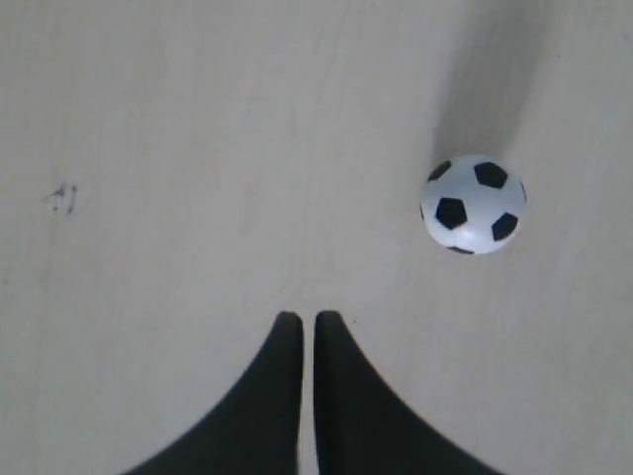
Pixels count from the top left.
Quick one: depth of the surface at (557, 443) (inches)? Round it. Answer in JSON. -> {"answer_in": 8}
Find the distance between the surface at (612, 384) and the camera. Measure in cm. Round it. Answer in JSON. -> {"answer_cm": 21}
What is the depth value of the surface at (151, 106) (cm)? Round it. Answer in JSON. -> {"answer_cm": 18}
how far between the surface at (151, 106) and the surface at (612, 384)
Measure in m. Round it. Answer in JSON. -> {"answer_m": 0.22}
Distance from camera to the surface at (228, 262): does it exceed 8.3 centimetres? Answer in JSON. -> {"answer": true}
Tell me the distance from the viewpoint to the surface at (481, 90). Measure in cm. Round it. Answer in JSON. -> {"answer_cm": 19}
